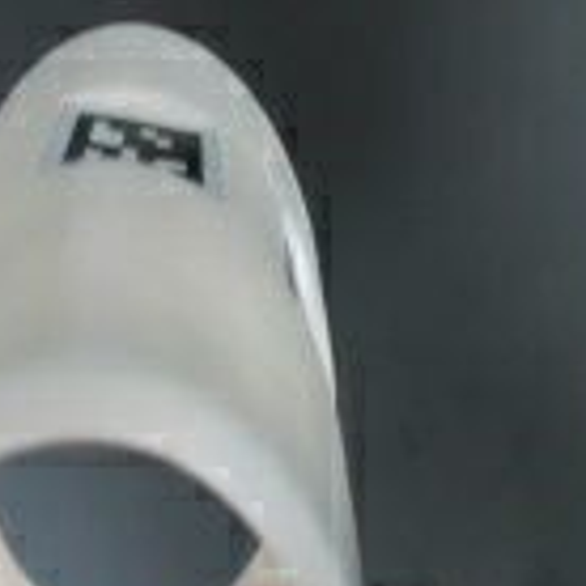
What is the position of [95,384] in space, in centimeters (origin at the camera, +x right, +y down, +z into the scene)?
(-1.8, 0.5, 6.2)

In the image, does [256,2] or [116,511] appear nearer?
[256,2]

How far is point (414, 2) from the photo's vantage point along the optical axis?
8.14 inches

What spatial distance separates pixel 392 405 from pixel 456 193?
0.146 feet

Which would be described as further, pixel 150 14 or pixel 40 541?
pixel 40 541

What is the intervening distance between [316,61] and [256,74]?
1.9 centimetres

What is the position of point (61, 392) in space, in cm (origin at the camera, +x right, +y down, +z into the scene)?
(-2.1, 0.5, 6.2)

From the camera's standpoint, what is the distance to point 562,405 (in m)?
0.222

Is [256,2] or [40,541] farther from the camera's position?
[40,541]

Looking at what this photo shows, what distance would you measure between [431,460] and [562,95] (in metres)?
0.078

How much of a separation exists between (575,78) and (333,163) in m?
0.077

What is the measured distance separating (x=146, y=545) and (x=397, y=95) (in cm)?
11.9

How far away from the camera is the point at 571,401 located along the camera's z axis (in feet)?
0.729

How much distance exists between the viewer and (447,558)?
0.752 ft

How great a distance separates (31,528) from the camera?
0.748 feet

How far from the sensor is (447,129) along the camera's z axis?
0.211 metres

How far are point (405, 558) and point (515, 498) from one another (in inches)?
1.53

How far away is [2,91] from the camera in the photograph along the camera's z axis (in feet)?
0.690

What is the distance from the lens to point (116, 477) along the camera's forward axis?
226 millimetres

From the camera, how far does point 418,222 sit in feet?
0.706

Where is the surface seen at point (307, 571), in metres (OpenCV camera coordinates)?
(0.002, 0.016, 0.069)
